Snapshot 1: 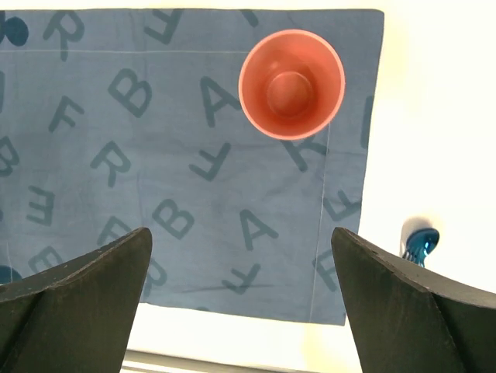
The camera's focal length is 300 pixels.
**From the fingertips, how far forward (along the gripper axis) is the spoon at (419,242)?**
roughly 0.109 m

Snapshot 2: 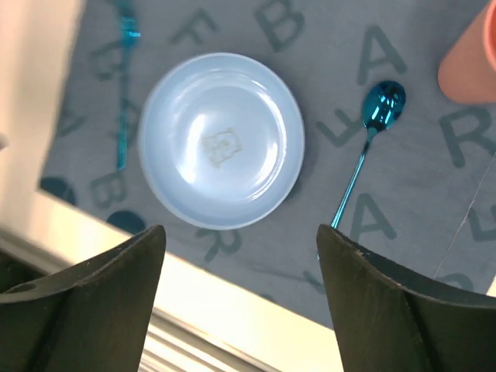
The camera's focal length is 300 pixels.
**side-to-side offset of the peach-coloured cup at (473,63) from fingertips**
0.168 m right

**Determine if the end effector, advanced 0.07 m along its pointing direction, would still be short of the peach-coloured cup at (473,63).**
yep

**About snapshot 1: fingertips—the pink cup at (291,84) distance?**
roughly 0.270 m

